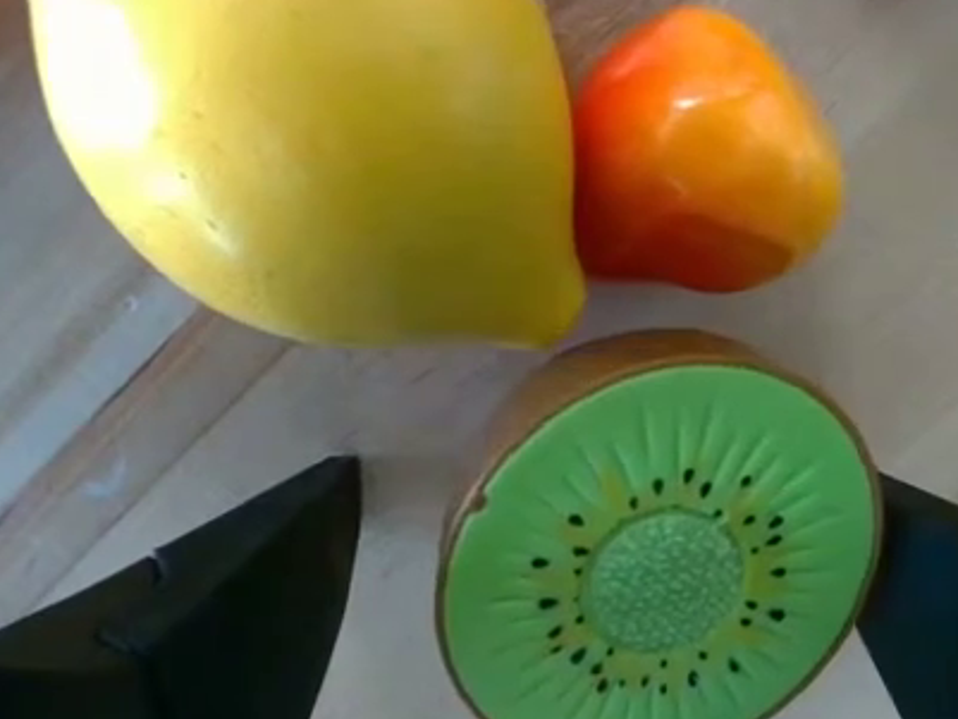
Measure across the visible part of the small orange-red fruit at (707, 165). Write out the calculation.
Physical size ≈ 2.9 cm
Endpoints: (707, 8), (707, 290)
Size in the image = 290 − 8 = 282 px
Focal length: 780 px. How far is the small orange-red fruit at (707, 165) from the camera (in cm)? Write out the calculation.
Depth = focal length × physical size ÷ size in the image = 780 × 2.9 ÷ 282 = 8.0 cm
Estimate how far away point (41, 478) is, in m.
0.099
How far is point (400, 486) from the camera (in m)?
0.108
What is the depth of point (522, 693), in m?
0.082
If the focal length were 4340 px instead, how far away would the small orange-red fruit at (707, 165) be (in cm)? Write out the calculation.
Depth = focal length × physical size ÷ size in the image = 4340 × 2.9 ÷ 282 = 44.6 cm
